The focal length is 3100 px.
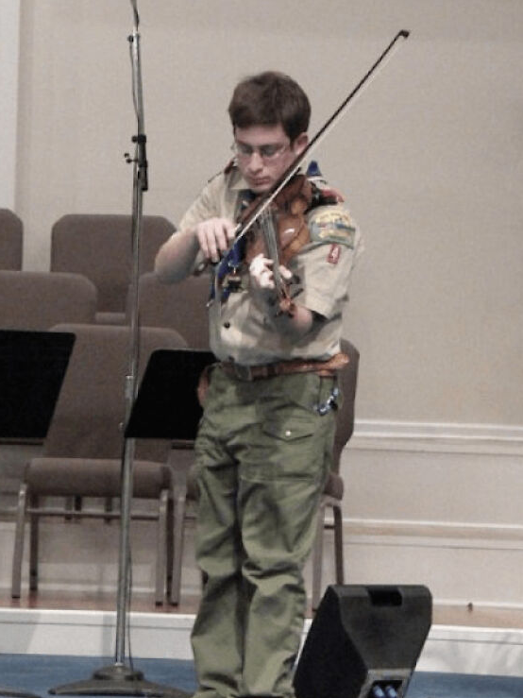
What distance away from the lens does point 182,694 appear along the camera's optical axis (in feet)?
23.8

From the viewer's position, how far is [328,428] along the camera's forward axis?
21.4 feet

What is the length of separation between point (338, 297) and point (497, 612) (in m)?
4.19

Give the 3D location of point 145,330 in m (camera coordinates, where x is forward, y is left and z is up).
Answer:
(10.88, 0.41, 0.07)

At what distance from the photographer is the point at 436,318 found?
541 inches

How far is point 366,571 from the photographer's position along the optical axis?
10.7 metres

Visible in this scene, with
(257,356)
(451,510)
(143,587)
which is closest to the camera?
(257,356)

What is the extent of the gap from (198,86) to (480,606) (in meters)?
3.93

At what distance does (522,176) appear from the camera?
544 inches

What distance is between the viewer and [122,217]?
41.7 feet

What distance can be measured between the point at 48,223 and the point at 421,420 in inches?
73.5

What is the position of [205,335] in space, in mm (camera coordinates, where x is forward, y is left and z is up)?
(11719, 212, 50)

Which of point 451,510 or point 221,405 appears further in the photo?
point 451,510

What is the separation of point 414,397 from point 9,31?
242 cm

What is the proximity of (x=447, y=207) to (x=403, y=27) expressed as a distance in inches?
33.2

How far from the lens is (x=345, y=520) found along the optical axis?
1216cm

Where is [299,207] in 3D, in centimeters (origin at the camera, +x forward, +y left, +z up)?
(635, -8, 29)

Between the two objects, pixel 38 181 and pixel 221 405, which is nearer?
pixel 221 405

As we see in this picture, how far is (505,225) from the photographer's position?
45.2 ft

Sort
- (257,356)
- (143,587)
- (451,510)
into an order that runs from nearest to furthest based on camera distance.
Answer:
(257,356), (143,587), (451,510)

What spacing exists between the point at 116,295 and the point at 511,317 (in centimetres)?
202

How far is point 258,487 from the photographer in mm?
6362
